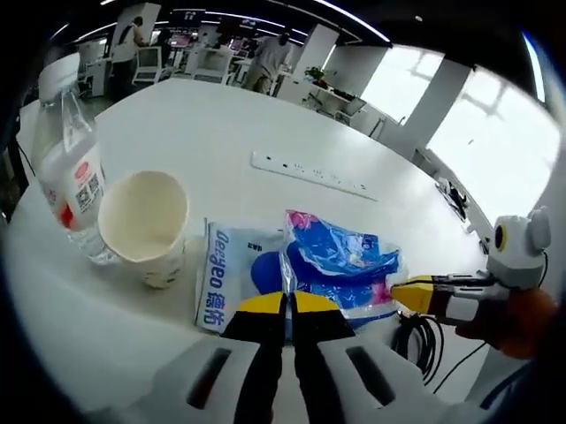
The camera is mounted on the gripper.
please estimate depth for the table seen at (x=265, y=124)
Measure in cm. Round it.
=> Approx. 46 centimeters
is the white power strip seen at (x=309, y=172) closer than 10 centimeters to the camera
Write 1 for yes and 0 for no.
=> 0
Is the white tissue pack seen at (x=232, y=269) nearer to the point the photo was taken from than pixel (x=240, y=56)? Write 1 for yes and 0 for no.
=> 1
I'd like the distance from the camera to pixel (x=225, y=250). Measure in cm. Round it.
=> Approx. 17 centimeters
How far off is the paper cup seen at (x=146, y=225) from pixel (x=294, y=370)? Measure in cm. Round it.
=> Approx. 19 centimeters
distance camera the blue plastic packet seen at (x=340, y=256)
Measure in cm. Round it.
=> Approx. 16 centimeters
